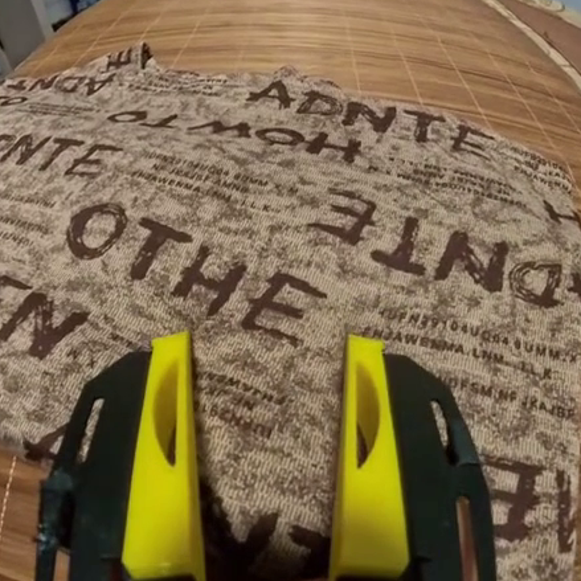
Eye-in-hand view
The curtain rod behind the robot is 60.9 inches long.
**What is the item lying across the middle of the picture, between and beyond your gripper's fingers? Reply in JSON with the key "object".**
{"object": "patterned cloth, possibly a shirt"}

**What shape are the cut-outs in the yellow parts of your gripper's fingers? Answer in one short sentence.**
They are curved, like half ovals.

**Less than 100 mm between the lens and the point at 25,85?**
no

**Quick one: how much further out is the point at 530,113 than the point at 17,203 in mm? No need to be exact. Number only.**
139

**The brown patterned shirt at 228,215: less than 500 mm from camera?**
yes

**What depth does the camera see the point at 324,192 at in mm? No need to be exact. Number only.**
216

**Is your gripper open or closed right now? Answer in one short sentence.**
Your gripper is open.

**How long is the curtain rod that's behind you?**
60.9 inches

